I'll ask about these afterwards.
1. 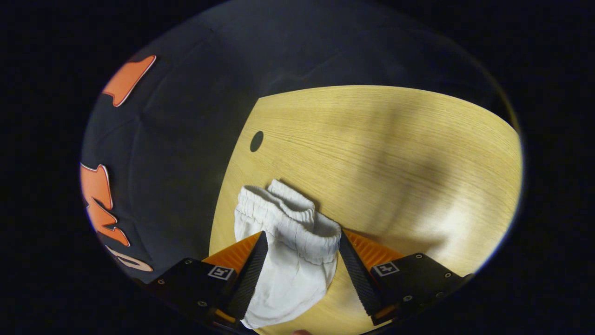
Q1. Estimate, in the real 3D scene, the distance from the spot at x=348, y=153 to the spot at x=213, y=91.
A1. 378 millimetres

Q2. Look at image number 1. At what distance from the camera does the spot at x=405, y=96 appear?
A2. 94 millimetres

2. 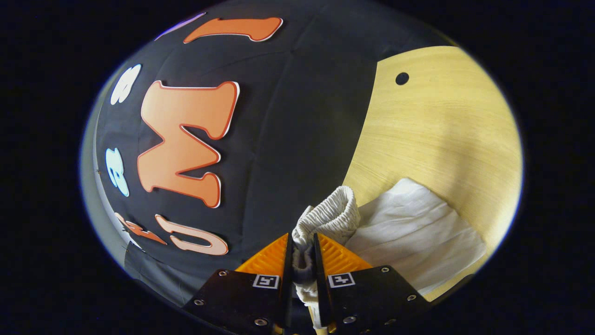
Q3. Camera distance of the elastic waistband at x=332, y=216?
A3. 155 millimetres

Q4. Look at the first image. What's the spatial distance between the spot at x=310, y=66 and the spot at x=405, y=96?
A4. 352 millimetres

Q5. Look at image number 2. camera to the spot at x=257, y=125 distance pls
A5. 332 millimetres

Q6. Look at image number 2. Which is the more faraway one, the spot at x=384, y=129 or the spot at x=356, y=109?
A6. the spot at x=356, y=109

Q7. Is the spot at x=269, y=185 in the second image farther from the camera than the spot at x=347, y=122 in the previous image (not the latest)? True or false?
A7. true

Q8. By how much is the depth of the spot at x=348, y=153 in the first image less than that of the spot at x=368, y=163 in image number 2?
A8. 241 millimetres

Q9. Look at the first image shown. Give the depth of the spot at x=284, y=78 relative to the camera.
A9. 346 millimetres

